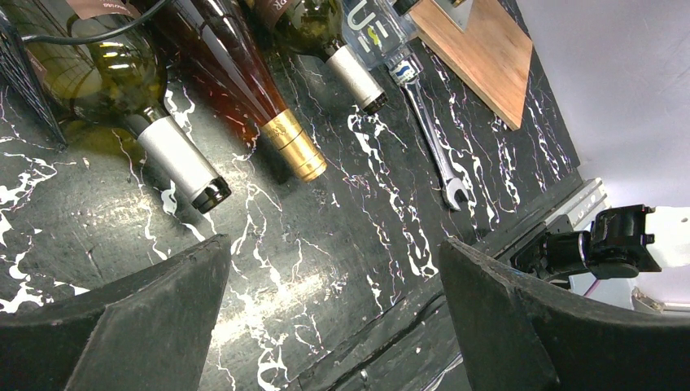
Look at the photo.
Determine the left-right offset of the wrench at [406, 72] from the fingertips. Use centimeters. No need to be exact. Right 8cm
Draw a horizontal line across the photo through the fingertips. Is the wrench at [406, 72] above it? Yes
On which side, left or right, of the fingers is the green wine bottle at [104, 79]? Left
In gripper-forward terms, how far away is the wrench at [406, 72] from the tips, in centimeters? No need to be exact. ~27cm
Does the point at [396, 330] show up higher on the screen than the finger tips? No
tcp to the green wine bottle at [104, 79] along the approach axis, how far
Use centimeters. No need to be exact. ~12cm
